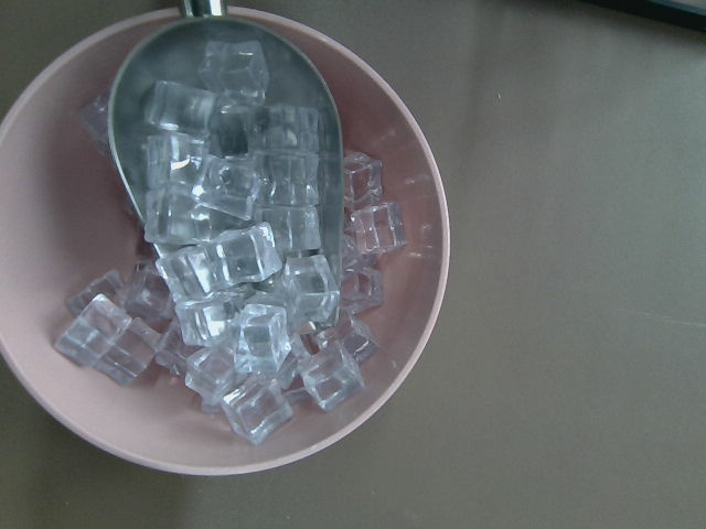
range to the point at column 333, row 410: 24cm
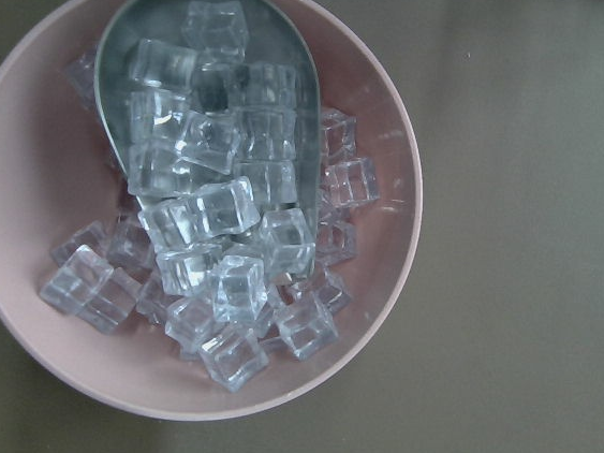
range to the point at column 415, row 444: 33cm
